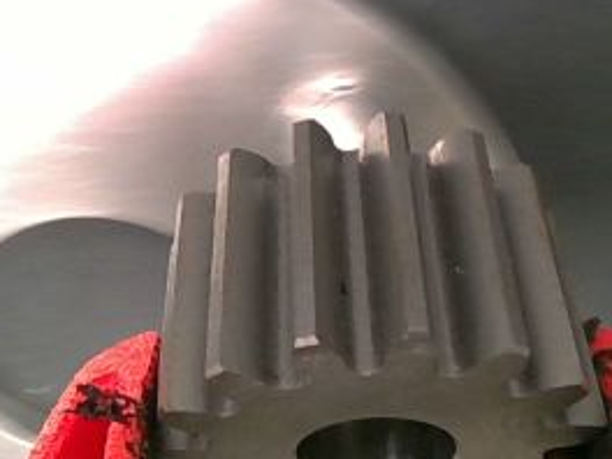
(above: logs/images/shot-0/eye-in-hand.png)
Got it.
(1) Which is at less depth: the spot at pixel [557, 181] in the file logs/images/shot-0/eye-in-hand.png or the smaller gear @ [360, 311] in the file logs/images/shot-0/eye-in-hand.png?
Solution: smaller gear @ [360, 311] in the file logs/images/shot-0/eye-in-hand.png
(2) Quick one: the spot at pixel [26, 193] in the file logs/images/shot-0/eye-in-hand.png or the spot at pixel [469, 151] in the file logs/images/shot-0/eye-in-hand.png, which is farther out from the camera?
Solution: spot at pixel [26, 193] in the file logs/images/shot-0/eye-in-hand.png
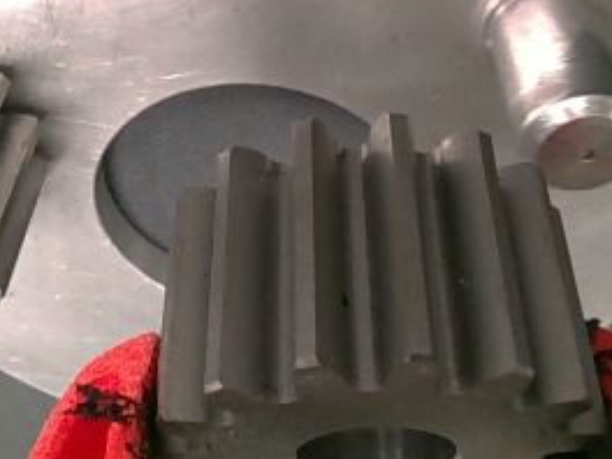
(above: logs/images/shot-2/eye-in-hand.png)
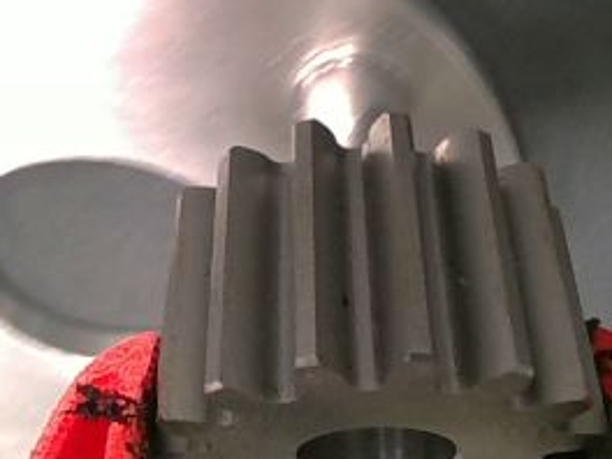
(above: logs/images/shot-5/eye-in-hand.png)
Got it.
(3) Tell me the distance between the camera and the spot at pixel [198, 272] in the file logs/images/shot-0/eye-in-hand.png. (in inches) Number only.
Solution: 3.4
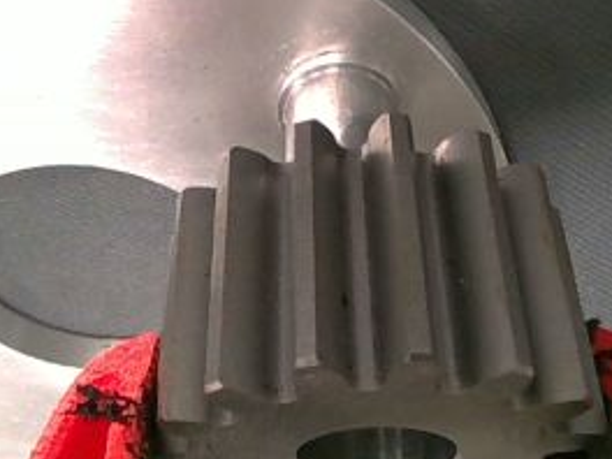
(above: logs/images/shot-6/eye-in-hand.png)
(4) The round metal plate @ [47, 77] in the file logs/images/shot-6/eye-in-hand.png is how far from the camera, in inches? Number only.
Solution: 4.7
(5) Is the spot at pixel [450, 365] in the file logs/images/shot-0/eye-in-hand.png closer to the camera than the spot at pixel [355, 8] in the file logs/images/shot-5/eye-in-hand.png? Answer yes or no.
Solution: yes
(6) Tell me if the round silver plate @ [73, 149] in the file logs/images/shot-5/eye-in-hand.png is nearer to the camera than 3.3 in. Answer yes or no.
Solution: no
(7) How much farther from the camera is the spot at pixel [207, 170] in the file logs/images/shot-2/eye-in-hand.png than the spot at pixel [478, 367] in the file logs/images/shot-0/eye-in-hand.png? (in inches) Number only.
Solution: 2.7
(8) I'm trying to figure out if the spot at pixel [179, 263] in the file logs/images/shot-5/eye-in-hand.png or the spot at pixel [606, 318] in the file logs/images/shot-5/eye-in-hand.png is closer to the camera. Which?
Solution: spot at pixel [179, 263] in the file logs/images/shot-5/eye-in-hand.png
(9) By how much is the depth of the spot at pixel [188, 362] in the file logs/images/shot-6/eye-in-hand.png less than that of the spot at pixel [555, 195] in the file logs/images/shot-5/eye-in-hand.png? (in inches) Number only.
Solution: 2.6
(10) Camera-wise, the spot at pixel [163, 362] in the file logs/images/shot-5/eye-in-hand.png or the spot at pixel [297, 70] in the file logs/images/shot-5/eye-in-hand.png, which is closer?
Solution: spot at pixel [163, 362] in the file logs/images/shot-5/eye-in-hand.png
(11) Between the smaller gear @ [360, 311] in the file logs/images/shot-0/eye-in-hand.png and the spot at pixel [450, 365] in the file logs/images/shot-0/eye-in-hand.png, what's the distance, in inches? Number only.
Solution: 0.3
